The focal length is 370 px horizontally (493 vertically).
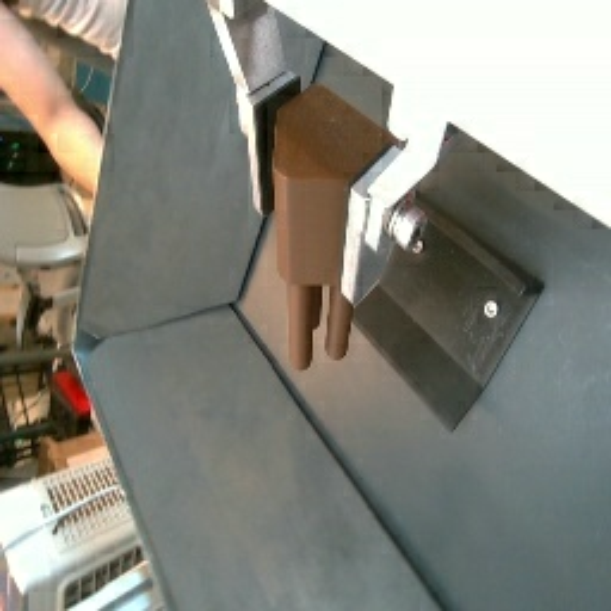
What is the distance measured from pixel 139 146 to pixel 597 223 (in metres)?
0.46

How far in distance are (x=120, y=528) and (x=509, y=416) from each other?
49.52 inches

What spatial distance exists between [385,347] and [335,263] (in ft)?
0.71

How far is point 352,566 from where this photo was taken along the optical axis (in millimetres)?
360

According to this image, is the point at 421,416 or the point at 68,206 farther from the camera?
the point at 68,206

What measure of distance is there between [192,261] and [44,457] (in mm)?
2211

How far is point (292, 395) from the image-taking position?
45.9cm

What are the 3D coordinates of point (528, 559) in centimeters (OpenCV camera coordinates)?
(18.4, 15.3, 29.5)

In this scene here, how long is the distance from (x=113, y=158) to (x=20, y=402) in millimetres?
3262

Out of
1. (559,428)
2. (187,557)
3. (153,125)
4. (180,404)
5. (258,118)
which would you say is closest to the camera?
(258,118)

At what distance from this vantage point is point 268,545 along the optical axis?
38.3cm

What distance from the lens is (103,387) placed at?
0.51 metres

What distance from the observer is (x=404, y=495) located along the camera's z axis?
366 mm

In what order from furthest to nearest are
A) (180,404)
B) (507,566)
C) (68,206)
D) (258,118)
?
1. (68,206)
2. (180,404)
3. (507,566)
4. (258,118)

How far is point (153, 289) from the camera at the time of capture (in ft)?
1.69

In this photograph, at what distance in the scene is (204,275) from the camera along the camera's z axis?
505mm

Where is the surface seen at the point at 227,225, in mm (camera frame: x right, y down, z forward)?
(-91, -77, 479)

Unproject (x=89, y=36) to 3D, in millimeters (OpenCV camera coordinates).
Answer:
(-488, -471, 861)

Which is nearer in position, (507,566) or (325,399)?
(507,566)

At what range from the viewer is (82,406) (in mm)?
2400

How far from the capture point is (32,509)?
1.15 meters

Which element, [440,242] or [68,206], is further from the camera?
[68,206]

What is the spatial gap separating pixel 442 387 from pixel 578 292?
111 mm
